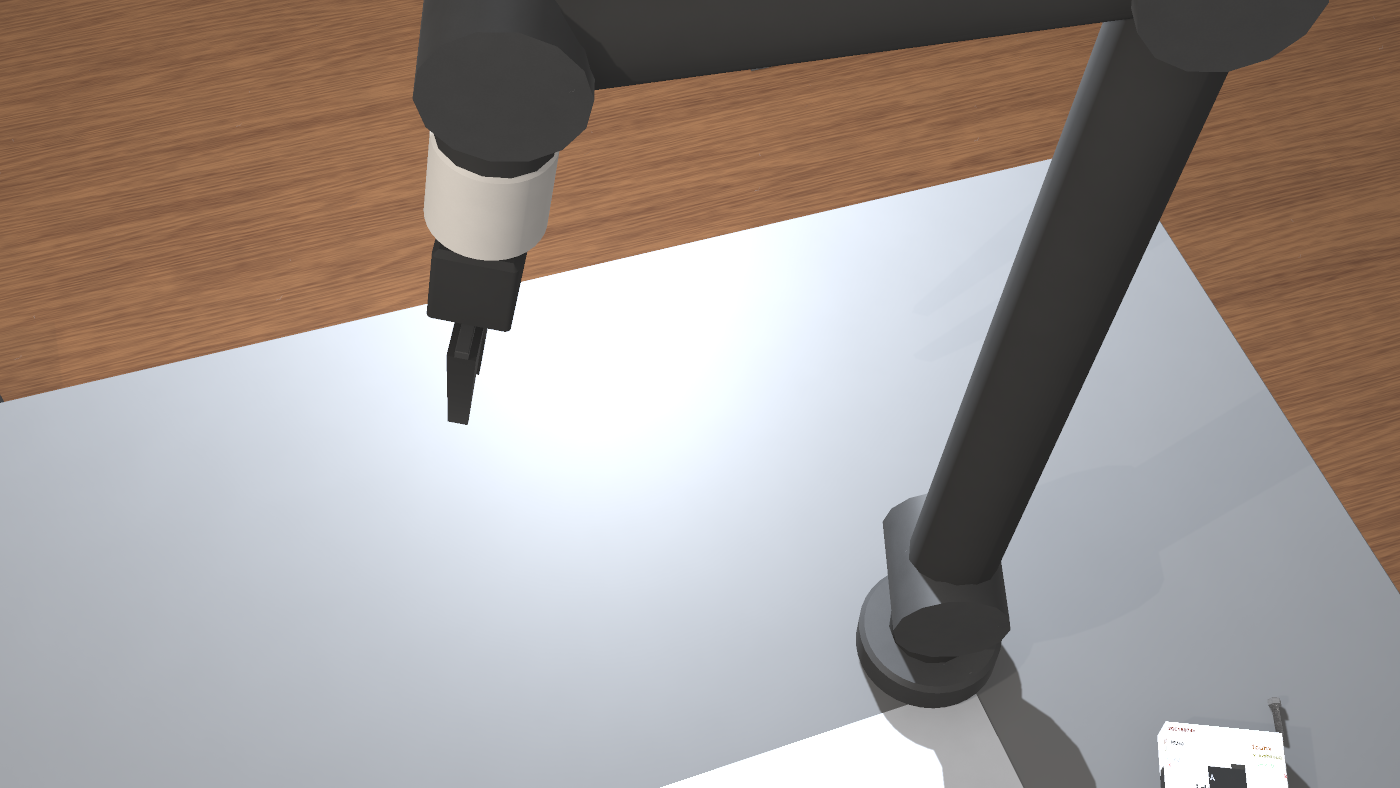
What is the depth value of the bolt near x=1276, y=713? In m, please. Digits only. 1.35
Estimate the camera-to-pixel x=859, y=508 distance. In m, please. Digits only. 1.46
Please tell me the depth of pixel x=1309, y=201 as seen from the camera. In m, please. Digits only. 2.70
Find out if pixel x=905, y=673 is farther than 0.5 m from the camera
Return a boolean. true
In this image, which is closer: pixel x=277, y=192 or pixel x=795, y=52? pixel x=795, y=52
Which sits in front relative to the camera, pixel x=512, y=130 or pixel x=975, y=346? pixel x=512, y=130
